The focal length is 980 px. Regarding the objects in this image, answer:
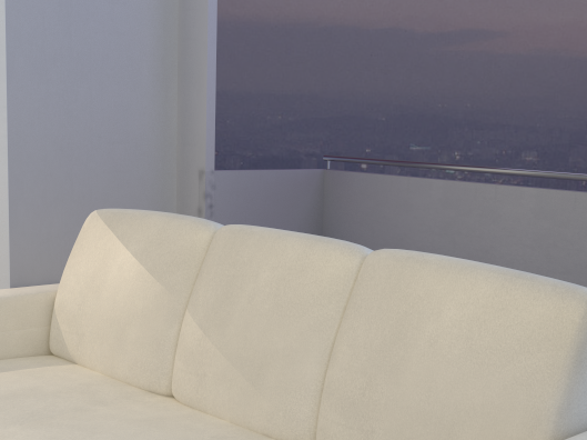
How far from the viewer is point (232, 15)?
32.9ft

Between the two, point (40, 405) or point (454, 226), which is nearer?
point (40, 405)

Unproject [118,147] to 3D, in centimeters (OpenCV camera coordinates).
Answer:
(-116, -48, 665)

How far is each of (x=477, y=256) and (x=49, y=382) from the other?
416cm

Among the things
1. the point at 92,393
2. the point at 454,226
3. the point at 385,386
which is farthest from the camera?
the point at 454,226

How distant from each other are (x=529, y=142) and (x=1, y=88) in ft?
22.0

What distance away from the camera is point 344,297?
2353mm

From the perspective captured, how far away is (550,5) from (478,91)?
3.50 feet

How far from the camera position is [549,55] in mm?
9658

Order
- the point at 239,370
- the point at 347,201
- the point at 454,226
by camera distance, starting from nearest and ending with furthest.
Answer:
the point at 239,370
the point at 454,226
the point at 347,201

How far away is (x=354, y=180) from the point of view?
729cm

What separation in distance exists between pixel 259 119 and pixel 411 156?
158cm

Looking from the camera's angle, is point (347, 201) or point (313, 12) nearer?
point (347, 201)

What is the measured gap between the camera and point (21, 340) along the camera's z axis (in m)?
3.14

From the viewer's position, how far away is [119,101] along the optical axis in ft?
21.7

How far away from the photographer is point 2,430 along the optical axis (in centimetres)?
242

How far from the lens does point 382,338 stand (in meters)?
2.18

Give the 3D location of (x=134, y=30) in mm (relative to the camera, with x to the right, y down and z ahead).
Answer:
(-1045, -1245, 6659)

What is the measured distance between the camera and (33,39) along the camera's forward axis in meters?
6.18

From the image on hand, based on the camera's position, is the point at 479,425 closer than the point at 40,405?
Yes

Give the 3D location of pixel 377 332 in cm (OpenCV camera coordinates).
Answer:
(19, 25, 220)

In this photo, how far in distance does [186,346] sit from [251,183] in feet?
14.5

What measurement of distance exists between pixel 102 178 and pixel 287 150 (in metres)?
3.71
